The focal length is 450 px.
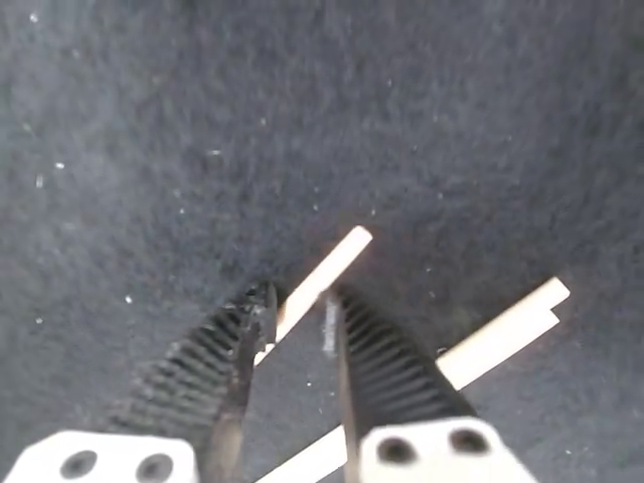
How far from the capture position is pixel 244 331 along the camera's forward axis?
106 mm

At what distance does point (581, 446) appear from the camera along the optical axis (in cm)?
14.7

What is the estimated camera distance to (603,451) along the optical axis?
0.148 meters

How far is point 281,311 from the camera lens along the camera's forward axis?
12.9cm

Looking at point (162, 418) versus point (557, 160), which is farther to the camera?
point (557, 160)

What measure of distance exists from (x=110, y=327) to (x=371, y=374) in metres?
0.081

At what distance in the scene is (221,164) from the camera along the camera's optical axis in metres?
0.110

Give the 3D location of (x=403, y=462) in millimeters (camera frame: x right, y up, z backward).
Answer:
(12, -37, -76)

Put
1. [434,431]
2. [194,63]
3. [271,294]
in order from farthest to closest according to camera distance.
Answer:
1. [271,294]
2. [194,63]
3. [434,431]

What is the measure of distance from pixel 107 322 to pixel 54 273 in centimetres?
2.0

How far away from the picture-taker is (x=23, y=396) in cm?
14.3

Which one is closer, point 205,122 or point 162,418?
point 162,418

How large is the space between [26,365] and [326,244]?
10.0 centimetres

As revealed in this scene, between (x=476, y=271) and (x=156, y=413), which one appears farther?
(x=476, y=271)

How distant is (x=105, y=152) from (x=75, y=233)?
2.5 centimetres

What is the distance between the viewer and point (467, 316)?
0.128 meters

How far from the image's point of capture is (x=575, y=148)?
107 mm

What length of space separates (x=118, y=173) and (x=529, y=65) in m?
0.099

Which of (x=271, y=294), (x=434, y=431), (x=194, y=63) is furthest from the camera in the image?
(x=271, y=294)

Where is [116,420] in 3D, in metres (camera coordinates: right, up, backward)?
(-0.039, -0.032, -0.082)

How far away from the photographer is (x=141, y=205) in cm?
11.5

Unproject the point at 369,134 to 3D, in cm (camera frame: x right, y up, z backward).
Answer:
(0.9, 2.5, -10.6)

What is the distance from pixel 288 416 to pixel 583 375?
0.091m
